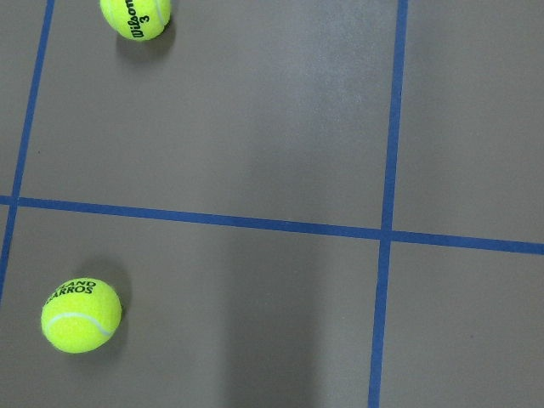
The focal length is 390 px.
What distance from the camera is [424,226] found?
371 mm

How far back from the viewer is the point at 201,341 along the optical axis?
0.39m

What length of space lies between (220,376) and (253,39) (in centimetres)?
34.7

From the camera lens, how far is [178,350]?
0.39m

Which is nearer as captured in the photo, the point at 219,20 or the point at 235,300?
the point at 235,300

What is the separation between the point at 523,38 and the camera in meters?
0.38

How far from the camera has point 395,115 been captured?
1.271 feet

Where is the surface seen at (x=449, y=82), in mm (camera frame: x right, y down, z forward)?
(173, -117, 383)

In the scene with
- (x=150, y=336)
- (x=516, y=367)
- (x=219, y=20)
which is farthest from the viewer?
(x=219, y=20)

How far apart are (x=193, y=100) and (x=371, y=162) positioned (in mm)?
198

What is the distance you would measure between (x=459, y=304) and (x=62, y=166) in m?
0.43

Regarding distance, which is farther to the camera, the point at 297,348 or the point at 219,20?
the point at 219,20

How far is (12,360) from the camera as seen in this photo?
0.42m

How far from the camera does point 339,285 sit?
377mm

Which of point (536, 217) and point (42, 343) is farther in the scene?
point (42, 343)

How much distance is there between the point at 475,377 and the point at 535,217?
0.16 meters

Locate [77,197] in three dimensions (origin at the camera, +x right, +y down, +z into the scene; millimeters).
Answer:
(-212, -5, 427)

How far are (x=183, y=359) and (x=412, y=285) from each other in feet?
0.77

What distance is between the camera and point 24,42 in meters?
0.46

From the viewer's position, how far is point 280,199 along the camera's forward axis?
0.39 m

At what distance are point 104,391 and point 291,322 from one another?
204mm

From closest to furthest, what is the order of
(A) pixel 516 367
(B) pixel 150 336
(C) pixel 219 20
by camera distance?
(A) pixel 516 367 < (B) pixel 150 336 < (C) pixel 219 20

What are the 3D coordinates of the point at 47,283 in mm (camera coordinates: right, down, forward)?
(-242, 87, 420)
